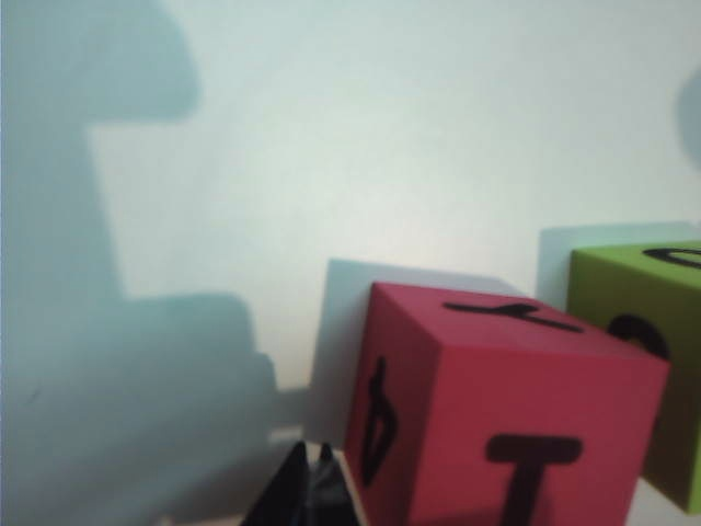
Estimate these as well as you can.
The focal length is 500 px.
The photo places pixel [96, 407] at a depth of 12.6 centimeters.
In this image, the depth of pixel [584, 466] is roughly 9.3 centimeters.
In this image, the depth of pixel [181, 272] is roughly 12.4 centimeters.
The camera is separated from pixel [230, 244] by 12.5 centimeters.
The distance of pixel [225, 423] from pixel [96, 407] is about 3.2 centimeters.
The segment joining pixel [181, 272] and pixel [584, 466] has a length of 9.8 centimeters.
Looking through the camera, pixel [144, 478] is about 13.2 centimeters away.
For pixel [225, 423] versus pixel [44, 153], the deeper object is pixel [225, 423].
